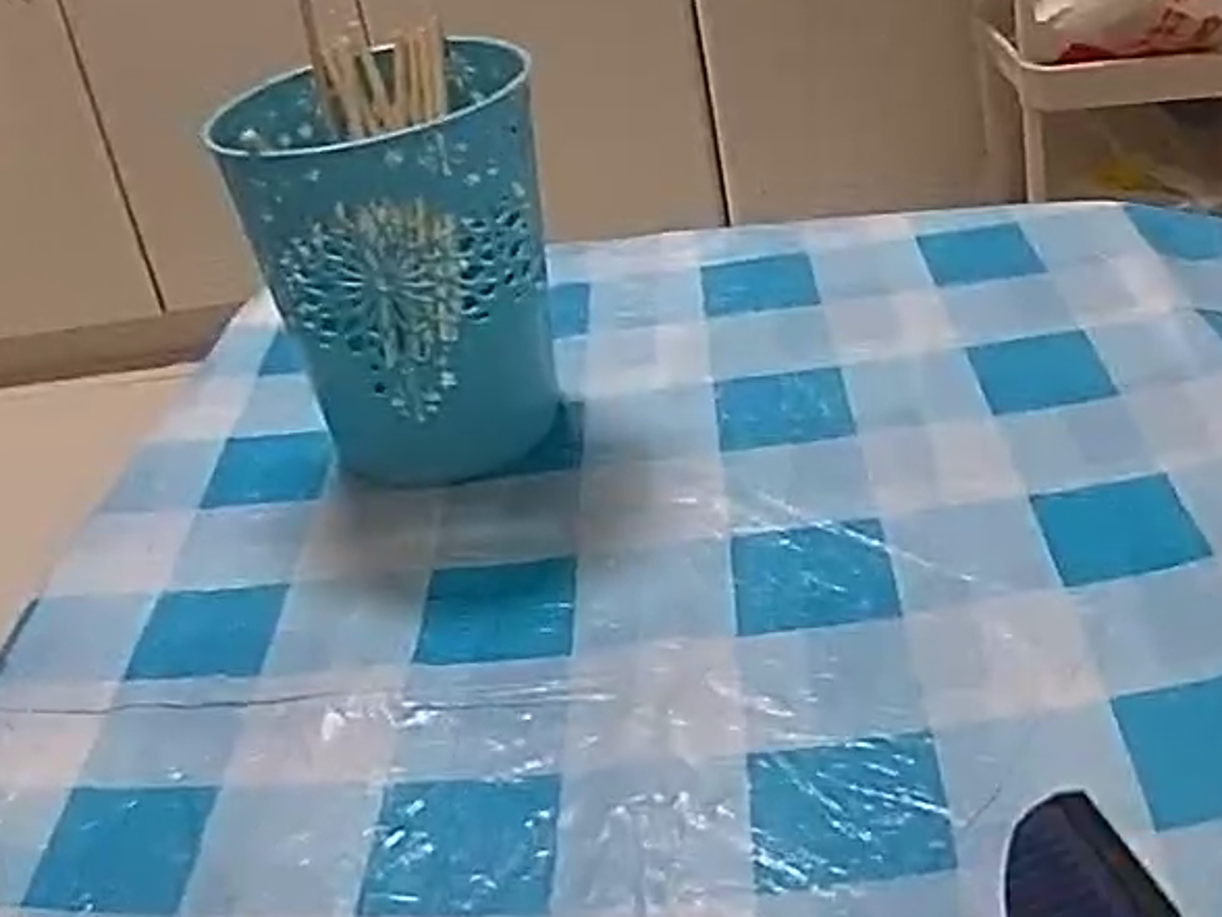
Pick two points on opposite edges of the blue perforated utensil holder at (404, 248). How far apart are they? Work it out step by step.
True span: about 10.9 cm
Edges: (274, 297), (543, 244)
Span in pixels = sqrt((543 - 274)^2 + (297 - 244)^2) = 274 px
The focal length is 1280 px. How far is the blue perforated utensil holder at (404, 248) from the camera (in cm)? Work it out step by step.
Distance from the camera = focal length * true span / span in pixels = 1280 * 10.9 / 274 = 50.9 cm
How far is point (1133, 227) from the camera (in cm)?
58.7
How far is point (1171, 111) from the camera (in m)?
1.14
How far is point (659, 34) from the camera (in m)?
1.34
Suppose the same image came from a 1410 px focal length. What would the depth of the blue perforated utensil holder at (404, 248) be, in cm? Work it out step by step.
Distance from the camera = focal length * true span / span in pixels = 1410 * 10.9 / 274 = 56.1 cm
